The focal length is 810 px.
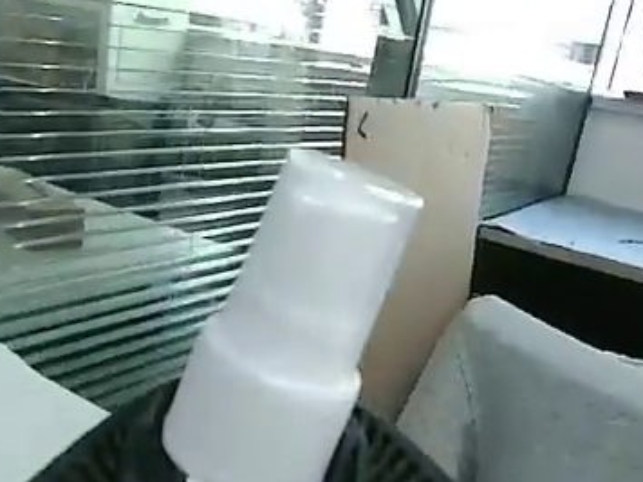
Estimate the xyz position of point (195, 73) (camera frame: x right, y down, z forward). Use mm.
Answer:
(-150, -201, 978)

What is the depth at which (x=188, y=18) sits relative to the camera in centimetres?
94.7

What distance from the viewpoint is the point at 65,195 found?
0.860 m

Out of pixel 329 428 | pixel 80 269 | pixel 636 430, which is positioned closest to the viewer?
pixel 329 428

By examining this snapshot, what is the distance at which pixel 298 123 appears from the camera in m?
1.172

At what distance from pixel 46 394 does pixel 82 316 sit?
24.0 cm

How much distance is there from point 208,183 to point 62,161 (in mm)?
234

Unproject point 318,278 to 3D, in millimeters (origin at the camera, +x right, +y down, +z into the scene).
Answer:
(0, 5, 115)

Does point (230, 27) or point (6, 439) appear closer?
point (6, 439)

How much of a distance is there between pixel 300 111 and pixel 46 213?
0.445 meters

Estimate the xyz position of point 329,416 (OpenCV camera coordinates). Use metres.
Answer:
(0.001, 0.025, 0.116)

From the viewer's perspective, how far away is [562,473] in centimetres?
52.5

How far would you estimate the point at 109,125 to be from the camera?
88.7 centimetres

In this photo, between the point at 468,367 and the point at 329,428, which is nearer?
the point at 329,428

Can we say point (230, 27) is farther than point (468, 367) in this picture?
Yes

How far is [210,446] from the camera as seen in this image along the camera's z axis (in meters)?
0.116

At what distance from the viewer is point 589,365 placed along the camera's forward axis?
0.515 m

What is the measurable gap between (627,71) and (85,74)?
1903 millimetres

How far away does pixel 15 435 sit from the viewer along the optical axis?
0.607m

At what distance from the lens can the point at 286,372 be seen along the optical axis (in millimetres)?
115

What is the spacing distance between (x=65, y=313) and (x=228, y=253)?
268 millimetres

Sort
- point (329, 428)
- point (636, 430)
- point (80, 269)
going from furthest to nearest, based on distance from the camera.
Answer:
point (80, 269)
point (636, 430)
point (329, 428)

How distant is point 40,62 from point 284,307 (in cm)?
75.5
